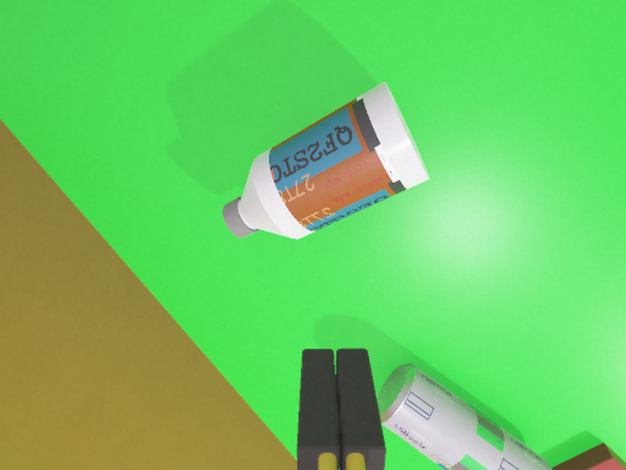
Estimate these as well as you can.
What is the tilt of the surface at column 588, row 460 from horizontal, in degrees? 89°
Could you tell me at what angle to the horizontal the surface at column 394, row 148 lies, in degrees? 9°
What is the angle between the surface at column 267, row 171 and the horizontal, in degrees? 34°
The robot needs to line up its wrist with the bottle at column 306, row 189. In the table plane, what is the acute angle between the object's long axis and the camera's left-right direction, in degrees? 28°
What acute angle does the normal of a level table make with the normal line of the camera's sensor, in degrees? 23°
